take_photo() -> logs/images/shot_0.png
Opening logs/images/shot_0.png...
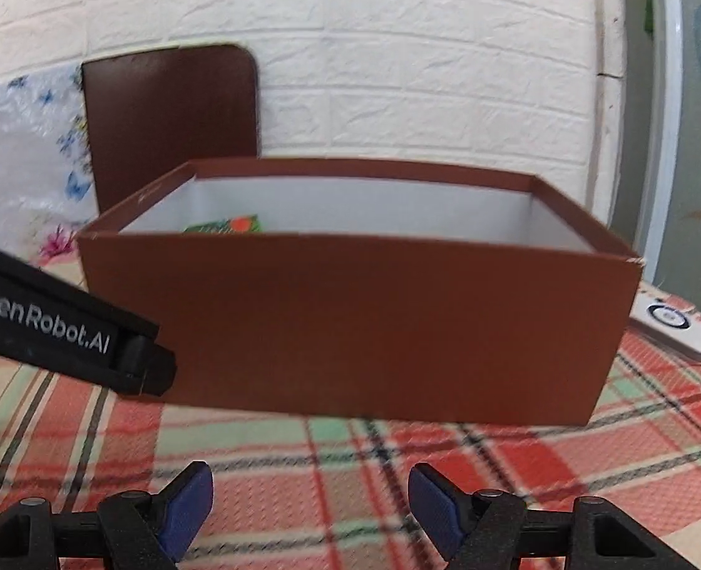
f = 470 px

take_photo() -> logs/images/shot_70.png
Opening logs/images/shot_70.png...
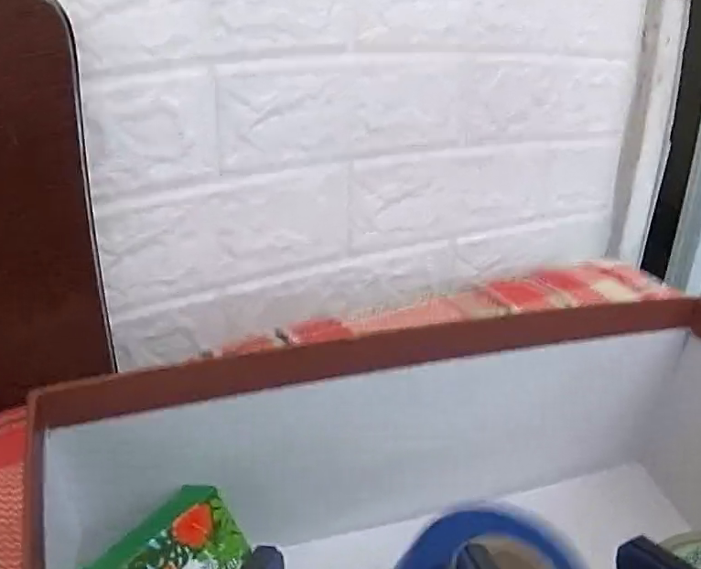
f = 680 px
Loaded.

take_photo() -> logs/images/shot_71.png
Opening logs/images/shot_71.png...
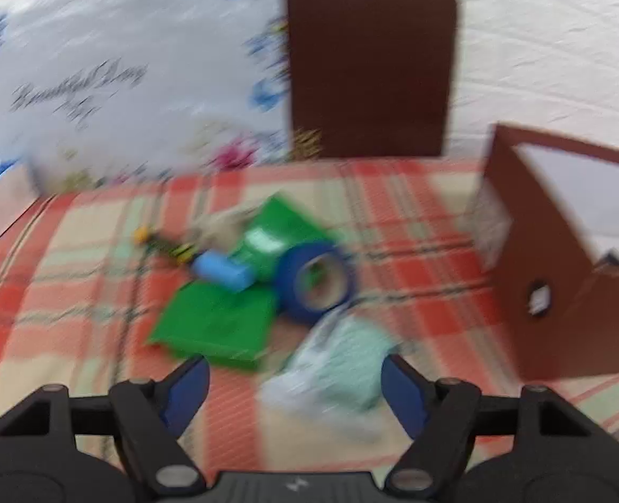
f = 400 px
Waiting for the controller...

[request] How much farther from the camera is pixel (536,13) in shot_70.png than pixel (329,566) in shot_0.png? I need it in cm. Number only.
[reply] 34.3
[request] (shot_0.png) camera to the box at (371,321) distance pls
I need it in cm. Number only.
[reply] 21.8
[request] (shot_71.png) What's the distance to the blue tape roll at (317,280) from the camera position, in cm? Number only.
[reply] 27.4
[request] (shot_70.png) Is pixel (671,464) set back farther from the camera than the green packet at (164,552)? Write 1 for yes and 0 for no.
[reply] 1
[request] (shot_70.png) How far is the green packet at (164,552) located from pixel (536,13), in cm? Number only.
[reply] 47.2
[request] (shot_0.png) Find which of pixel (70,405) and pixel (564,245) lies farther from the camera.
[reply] pixel (564,245)
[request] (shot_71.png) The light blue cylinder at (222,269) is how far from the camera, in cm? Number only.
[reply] 27.2
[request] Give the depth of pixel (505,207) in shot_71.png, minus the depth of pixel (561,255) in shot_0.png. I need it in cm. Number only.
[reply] 8.5
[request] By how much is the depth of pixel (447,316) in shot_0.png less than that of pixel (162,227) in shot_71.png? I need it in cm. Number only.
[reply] 14.1
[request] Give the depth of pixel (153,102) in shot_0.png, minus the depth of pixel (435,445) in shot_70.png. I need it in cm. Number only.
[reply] 21.2
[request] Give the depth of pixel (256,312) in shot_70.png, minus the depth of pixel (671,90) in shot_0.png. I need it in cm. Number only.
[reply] -8.3
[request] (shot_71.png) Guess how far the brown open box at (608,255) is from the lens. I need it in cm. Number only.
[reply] 28.7
